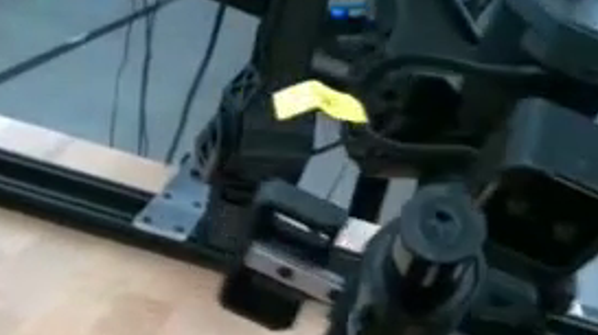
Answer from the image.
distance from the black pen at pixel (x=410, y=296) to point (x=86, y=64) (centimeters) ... 366
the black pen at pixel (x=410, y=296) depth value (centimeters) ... 8
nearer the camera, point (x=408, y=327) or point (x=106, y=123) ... point (x=408, y=327)
